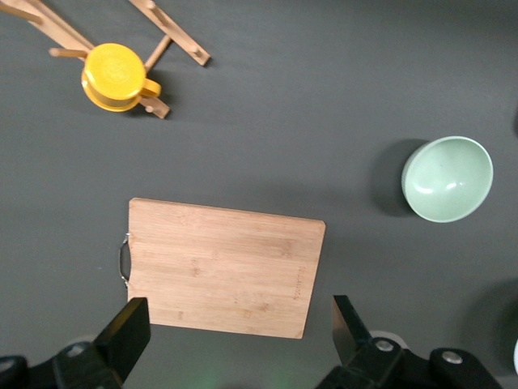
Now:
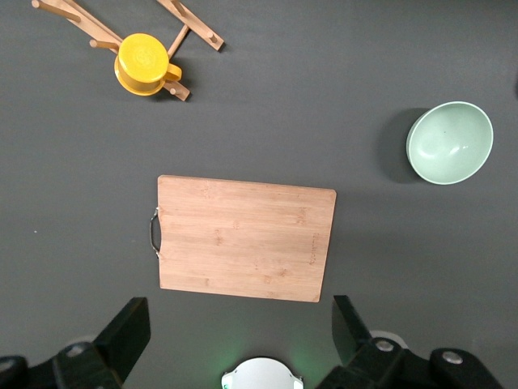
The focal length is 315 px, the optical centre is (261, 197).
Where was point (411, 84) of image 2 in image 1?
[409, 114]
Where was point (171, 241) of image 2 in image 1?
[143, 270]
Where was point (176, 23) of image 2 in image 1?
[157, 32]
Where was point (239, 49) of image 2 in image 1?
[226, 65]
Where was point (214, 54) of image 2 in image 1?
[199, 69]
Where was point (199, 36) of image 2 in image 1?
[182, 49]
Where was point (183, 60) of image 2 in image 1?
[163, 73]
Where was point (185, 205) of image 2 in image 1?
[160, 232]
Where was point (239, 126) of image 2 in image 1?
[223, 149]
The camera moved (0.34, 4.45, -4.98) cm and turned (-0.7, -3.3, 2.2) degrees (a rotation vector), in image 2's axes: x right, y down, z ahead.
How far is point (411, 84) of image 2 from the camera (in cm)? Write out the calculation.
Match in image 1: (409, 114)
Lens distortion: small
With the camera's turn undone = (409, 114) rotated by (0.7, 3.3, -2.2) degrees = (429, 101)
Disparity in x = 429 - 411 = 18 px
Pixels from centre = 429 - 261 = 168 px
Depth = (focal length * move right - pixels from centre * move ahead) / disparity = (315 * 0.34 - 168 * (-4.98)) / 18 = (107.1 - (-836.64)) / 18 = 943.74 / 18 = 52.4 cm
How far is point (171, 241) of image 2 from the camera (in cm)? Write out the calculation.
Match in image 1: (143, 270)
Lens distortion: small
With the camera's turn undone = (143, 270) rotated by (0.7, 3.3, -2.2) degrees = (166, 269)
Disparity in y = 269 - 241 = 28 px
Pixels from centre = 269 - 197 = 72 px
Depth = (focal length * move down - pixels from centre * move ahead) / disparity = (315 * 4.45 - 72 * (-4.98)) / 28 = (1401.75 - (-358.56)) / 28 = 1760.31 / 28 = 62.9 cm
